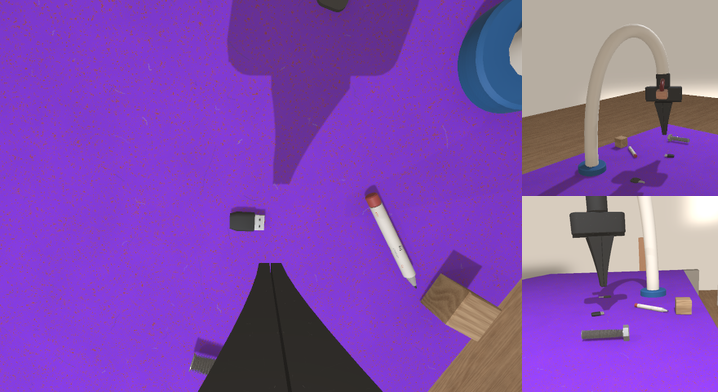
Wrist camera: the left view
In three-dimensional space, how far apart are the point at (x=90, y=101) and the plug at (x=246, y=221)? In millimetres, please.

168

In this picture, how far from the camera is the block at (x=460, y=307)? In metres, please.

0.203

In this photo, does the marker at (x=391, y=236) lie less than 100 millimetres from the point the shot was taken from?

no

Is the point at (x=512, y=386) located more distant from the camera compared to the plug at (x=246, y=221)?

yes

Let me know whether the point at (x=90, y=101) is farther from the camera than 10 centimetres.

yes

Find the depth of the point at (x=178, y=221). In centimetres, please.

22.1

